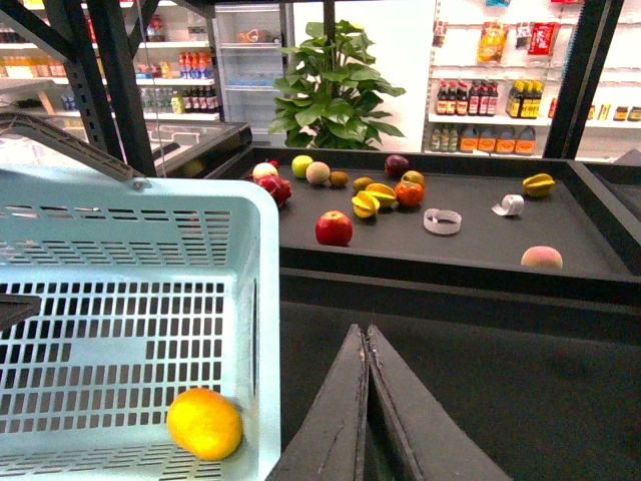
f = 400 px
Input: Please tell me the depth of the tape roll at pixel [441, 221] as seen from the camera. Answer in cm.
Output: Approximately 113.9 centimeters
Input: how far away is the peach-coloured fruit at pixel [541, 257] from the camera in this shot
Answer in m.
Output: Approximately 0.884 meters
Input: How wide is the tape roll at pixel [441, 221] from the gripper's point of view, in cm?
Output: Approximately 10.3 centimeters
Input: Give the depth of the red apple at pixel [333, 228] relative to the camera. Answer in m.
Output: Approximately 1.031 meters
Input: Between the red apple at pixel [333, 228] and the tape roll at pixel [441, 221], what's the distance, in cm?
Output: Approximately 33.1 centimeters
